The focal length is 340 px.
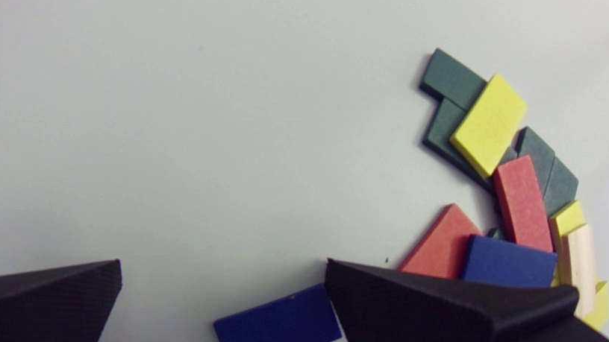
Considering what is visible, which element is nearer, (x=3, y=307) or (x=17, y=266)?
(x=3, y=307)

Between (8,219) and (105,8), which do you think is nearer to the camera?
(8,219)

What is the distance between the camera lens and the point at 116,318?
0.362 ft

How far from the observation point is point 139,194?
0.398ft

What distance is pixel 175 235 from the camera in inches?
4.67

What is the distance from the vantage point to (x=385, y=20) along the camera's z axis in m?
0.14

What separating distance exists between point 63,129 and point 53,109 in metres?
0.01

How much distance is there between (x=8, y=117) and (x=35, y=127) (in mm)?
25

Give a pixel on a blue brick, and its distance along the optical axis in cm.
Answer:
(278,327), 10.9 cm

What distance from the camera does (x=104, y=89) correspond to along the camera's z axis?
13.0 cm

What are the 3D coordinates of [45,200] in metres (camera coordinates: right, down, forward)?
(-0.114, 0.013, 0.119)

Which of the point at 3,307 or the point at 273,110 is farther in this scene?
the point at 273,110

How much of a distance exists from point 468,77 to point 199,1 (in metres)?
0.13

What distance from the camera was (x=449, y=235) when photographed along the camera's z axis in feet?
0.39

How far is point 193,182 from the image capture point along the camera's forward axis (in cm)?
12.3

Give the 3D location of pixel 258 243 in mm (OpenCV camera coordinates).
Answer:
(-16, 26, 119)

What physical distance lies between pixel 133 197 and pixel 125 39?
3.04 inches

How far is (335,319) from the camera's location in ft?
0.36
